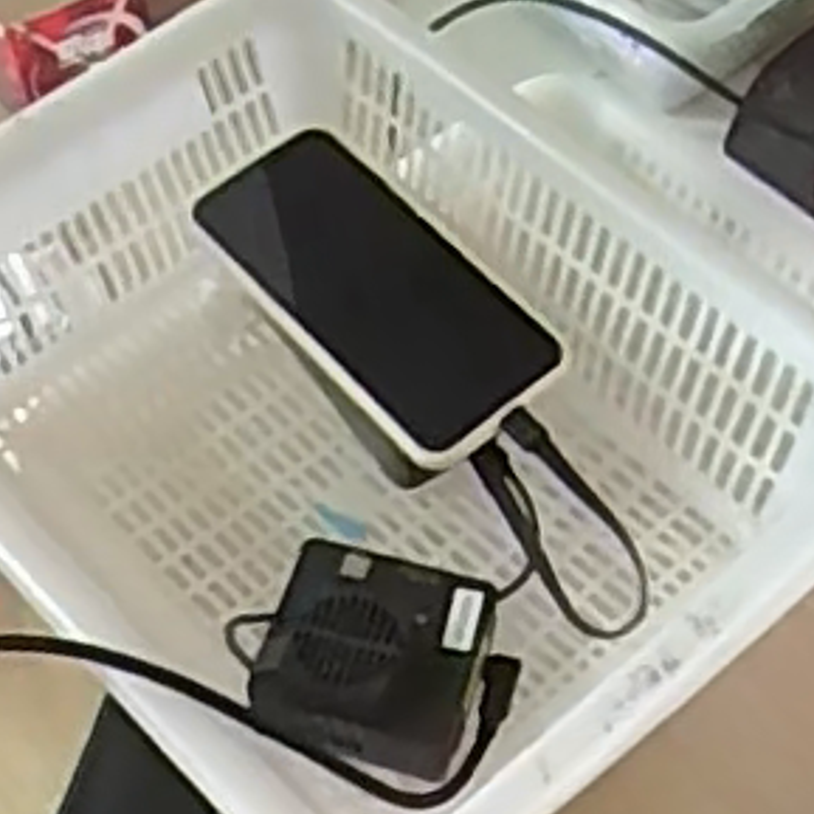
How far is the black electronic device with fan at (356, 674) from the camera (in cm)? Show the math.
Edges: (244, 659), (465, 724)
True size ~ 8.4 cm
Apparent size = sqrt((465 - 244)**2 + (724 - 659)**2) = 230 px
Focal length ~ 1560 px
Distance from the camera = focal length * true size / apparent size = 1560 * 8.4 / 230 = 57.0 cm
